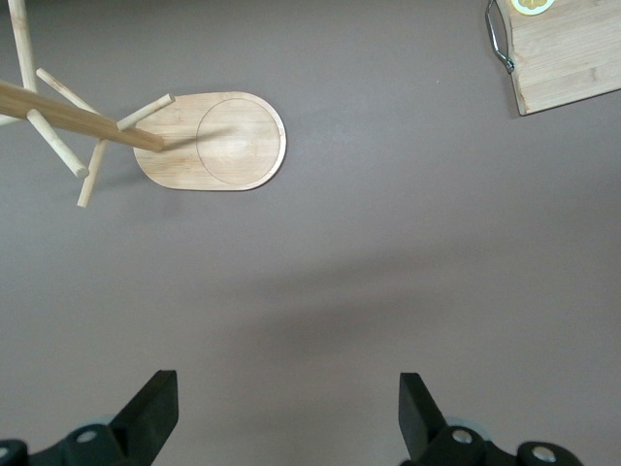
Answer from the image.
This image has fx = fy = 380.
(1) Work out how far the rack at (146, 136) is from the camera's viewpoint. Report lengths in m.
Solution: 0.480 m
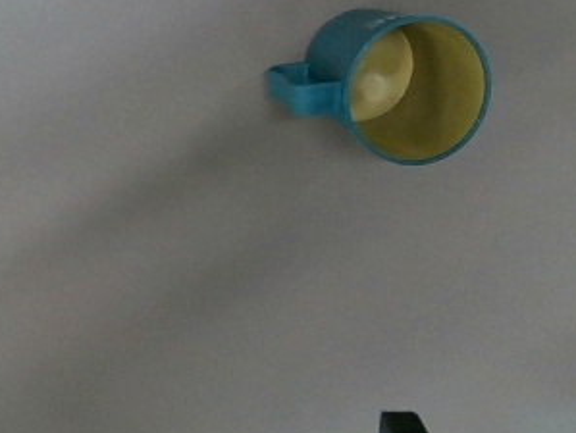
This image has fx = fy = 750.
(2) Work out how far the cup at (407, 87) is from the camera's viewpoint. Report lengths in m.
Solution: 0.477 m
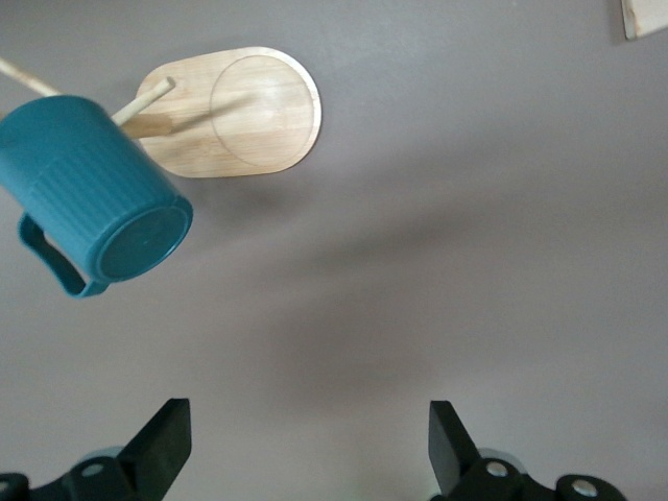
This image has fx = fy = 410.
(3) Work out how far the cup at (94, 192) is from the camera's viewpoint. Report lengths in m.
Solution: 0.238 m
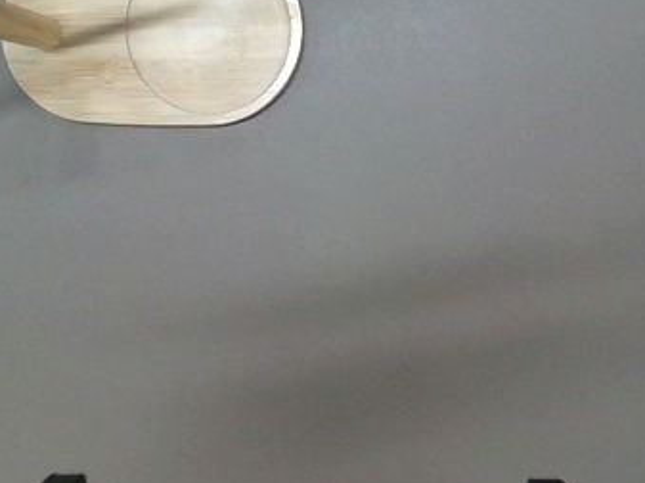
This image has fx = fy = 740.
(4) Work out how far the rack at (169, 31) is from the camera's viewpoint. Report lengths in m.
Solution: 0.527 m
